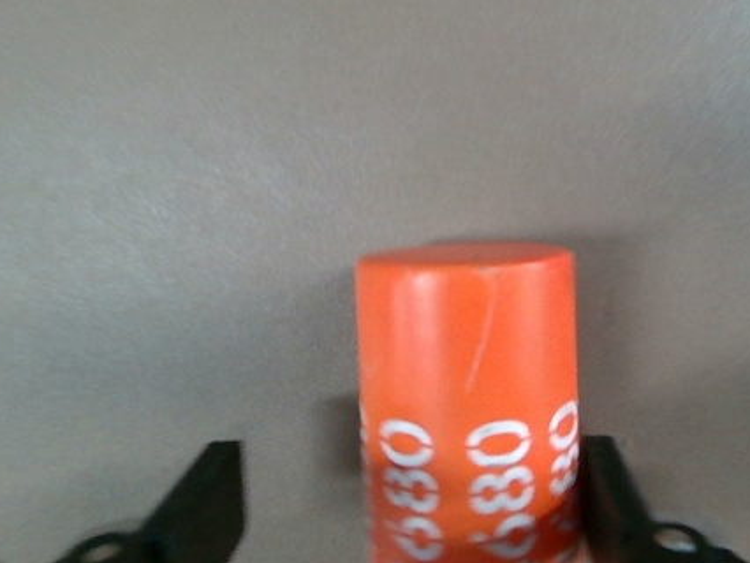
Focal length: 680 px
> Please estimate the fingertips' distance from the orange cylinder @ (x=467, y=391). [millimetres]
Roughly 49 mm.
